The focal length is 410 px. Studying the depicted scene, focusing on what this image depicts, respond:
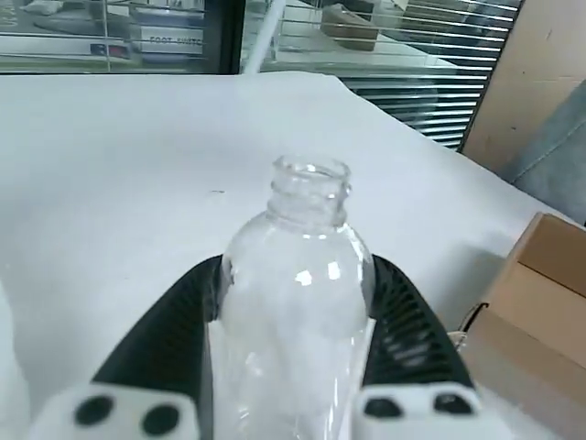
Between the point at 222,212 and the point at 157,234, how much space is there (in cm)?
5.9

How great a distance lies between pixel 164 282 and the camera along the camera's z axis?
0.273 m

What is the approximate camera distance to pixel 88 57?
550 mm

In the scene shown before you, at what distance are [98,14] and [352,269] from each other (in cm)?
56.9

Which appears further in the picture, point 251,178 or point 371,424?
point 251,178

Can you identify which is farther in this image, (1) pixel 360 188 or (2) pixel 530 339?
(1) pixel 360 188

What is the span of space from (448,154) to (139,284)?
0.408m

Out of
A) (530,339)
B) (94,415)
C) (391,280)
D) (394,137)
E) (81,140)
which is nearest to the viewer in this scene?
(94,415)

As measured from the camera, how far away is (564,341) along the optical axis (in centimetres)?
29.8

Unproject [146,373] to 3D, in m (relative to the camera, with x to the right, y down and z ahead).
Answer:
(-0.031, 0.031, 0.083)

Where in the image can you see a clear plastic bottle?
(298, 316)

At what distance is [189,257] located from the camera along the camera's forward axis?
29.8 cm

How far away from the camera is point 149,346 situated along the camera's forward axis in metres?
0.091

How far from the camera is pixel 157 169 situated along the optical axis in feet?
1.251

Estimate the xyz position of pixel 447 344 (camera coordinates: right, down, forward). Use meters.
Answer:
(0.032, 0.028, 0.093)

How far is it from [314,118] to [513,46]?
0.454m

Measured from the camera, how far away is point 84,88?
1.626 ft

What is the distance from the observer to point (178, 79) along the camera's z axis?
0.573m
